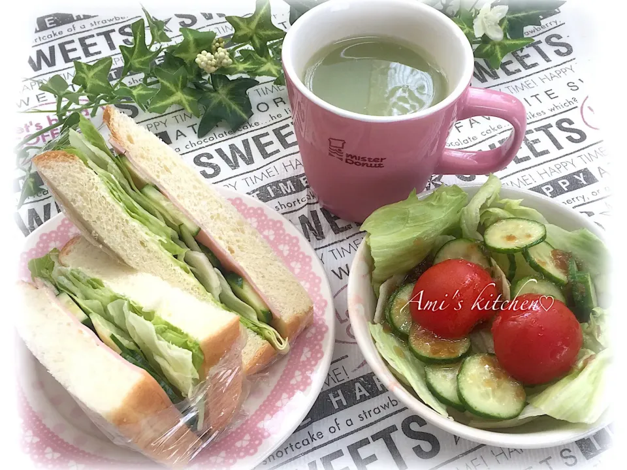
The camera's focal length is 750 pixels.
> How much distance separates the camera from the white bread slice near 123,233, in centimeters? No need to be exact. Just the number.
34
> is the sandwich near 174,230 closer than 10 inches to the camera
No
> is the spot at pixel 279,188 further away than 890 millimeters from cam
No
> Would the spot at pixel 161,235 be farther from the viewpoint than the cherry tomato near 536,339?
Yes
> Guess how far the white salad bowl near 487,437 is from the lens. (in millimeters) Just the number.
280
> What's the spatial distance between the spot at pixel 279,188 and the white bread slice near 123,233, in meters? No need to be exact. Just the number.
0.10
